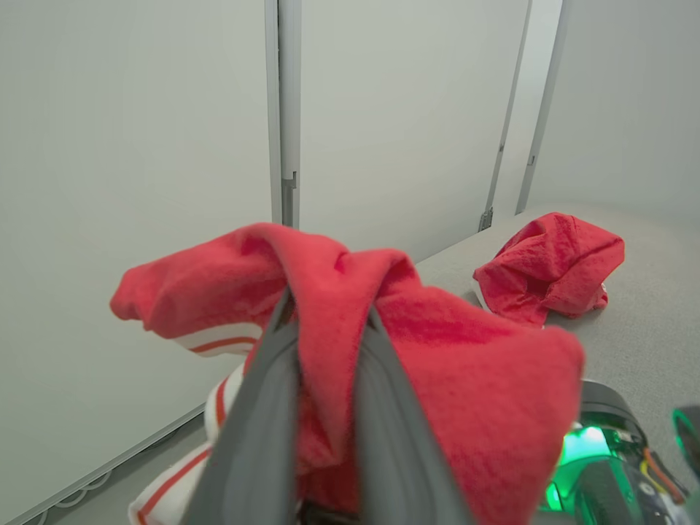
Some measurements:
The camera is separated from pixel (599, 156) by 125.9 cm.
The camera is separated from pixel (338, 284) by 8.1 cm.
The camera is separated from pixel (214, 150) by 55.2 cm.
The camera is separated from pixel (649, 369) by 42.2 cm.
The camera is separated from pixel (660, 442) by 34.1 cm.
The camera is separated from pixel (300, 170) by 70.6 cm.
